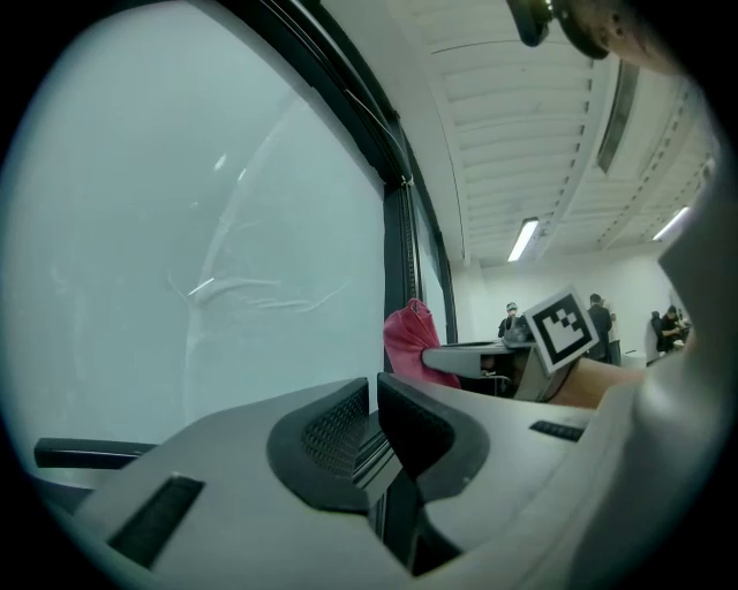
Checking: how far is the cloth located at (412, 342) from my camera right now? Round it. 21 centimetres
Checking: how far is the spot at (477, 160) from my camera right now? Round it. 135 centimetres
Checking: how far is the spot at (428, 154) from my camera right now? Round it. 121 centimetres
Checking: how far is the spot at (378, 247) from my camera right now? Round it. 49 centimetres
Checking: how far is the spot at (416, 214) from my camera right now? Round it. 60 centimetres
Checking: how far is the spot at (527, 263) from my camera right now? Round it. 268 centimetres
